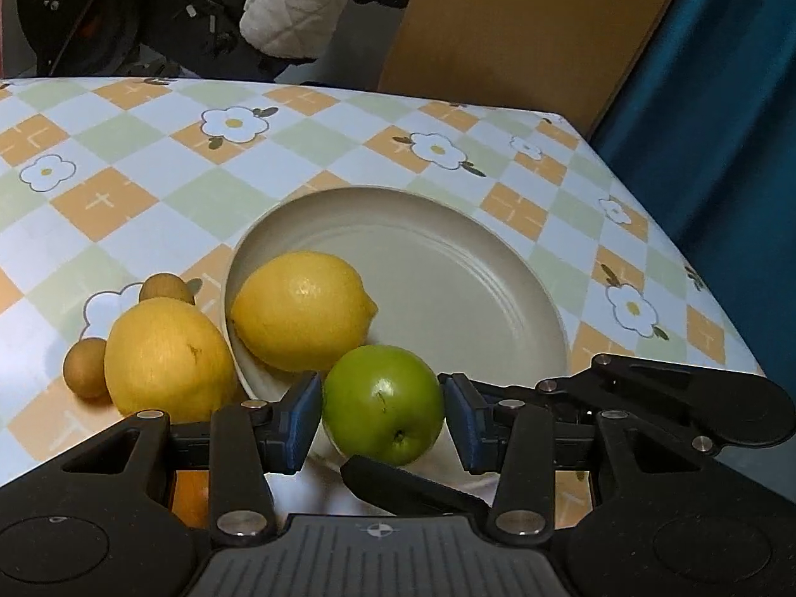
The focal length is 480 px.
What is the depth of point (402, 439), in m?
0.149
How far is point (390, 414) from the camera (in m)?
0.147
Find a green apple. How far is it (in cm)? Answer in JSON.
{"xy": [383, 408], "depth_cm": 14.8}
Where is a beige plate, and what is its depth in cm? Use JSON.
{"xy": [453, 293], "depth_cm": 29.4}
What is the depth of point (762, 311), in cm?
42.0
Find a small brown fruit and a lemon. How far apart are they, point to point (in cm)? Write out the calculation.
Small brown fruit: pixel (83, 362), depth ≈ 17.7 cm
Lemon: pixel (302, 311), depth ≈ 19.9 cm
Gap across the image ≈ 10.0 cm
Depth gap = 19.9 - 17.7 = 2.2 cm
Total distance = sqrt(gap across the image^2 + depth gap^2) = sqrt(10.0^2 + 2.2^2) = 10.2 cm
